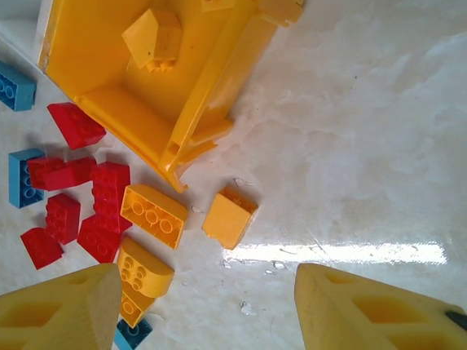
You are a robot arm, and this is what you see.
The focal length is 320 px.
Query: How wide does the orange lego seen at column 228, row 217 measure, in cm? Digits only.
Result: 3.2
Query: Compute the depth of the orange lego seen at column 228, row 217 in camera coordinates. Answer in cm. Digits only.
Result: 24.7
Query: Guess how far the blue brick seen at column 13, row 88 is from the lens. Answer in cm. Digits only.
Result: 33.6
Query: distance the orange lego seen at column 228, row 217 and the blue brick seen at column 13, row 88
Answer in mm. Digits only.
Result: 266
